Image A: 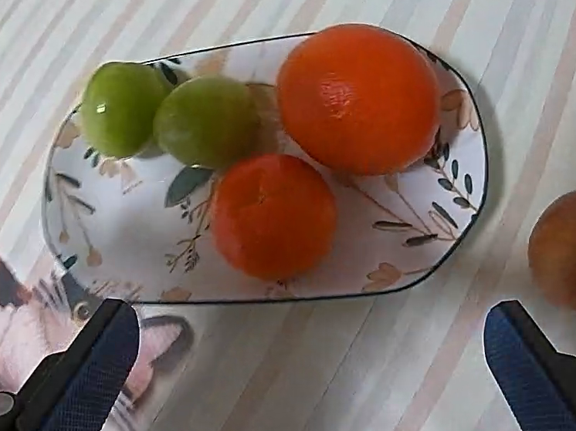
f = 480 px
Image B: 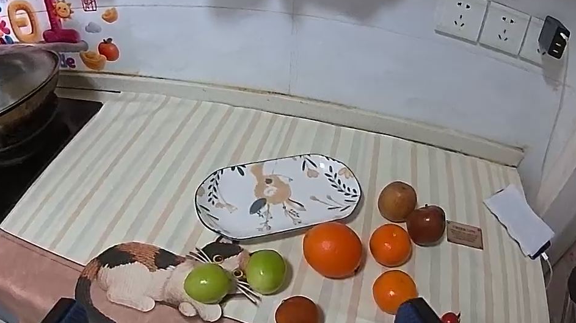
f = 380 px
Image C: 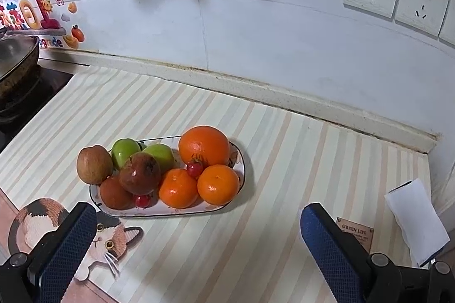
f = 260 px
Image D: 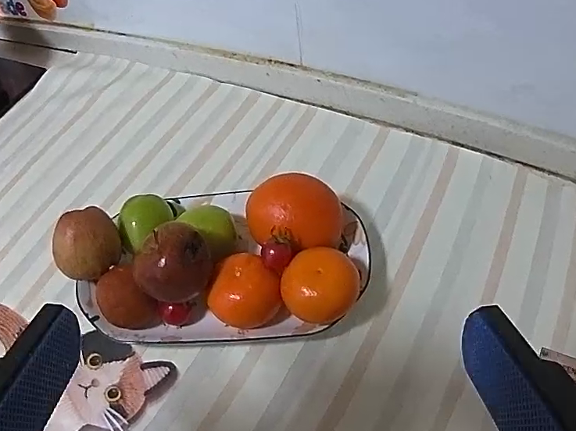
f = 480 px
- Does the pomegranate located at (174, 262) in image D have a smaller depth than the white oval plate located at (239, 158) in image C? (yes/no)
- Yes.
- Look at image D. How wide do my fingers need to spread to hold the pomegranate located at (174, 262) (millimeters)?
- 64 millimetres.
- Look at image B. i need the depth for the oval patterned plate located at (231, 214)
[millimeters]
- 617 millimetres.
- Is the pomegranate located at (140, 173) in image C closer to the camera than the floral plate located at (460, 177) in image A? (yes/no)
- No.
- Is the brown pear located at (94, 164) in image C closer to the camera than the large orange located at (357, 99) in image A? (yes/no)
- No.
